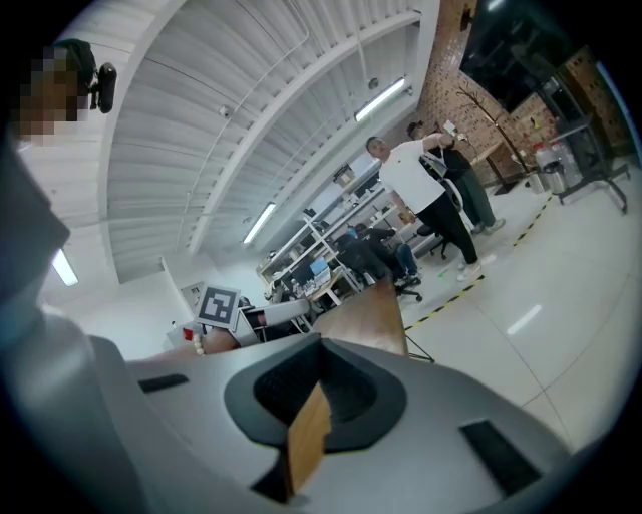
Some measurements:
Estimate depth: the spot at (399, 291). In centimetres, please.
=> roughly 178.7 centimetres
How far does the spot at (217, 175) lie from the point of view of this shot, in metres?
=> roughly 1.768 metres
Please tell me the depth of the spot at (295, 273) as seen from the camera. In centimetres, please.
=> roughly 294.2 centimetres
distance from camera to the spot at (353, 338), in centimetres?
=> roughly 52.9 centimetres
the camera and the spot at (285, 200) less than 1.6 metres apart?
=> no
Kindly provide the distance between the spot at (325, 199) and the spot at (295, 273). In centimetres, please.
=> roughly 344.0 centimetres
